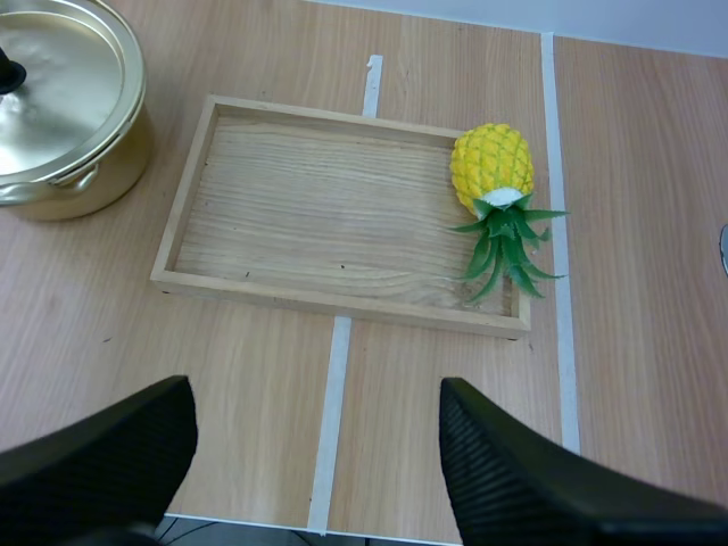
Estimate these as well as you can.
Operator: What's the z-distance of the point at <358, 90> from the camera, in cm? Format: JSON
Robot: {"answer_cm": 39.2}
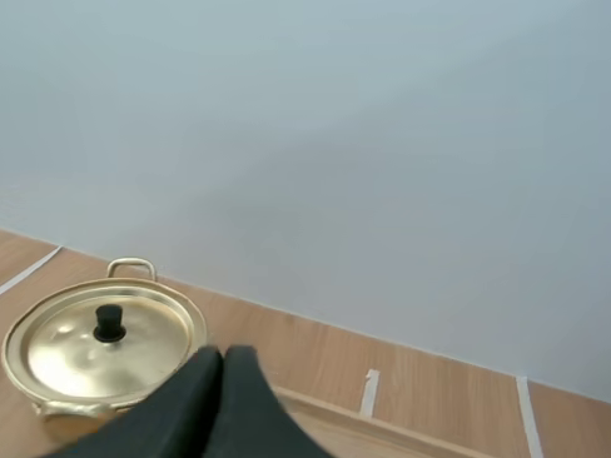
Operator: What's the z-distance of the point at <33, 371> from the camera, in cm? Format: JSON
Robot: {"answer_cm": 37.4}
